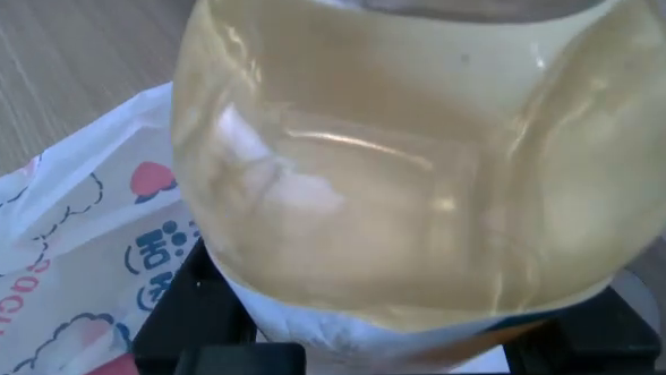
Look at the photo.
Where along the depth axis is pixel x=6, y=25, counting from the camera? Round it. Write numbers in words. Thirty-three centimetres
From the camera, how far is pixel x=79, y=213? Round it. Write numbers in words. Twenty-two centimetres
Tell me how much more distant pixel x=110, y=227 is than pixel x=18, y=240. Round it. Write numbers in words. Three centimetres
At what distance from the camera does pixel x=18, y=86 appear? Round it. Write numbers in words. Thirty centimetres
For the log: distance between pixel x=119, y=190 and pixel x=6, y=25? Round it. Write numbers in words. Twenty-four centimetres
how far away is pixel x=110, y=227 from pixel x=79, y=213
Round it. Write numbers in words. Two centimetres
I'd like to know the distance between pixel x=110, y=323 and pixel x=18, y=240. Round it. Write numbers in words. Seven centimetres
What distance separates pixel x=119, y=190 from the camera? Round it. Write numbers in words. Twenty-four centimetres
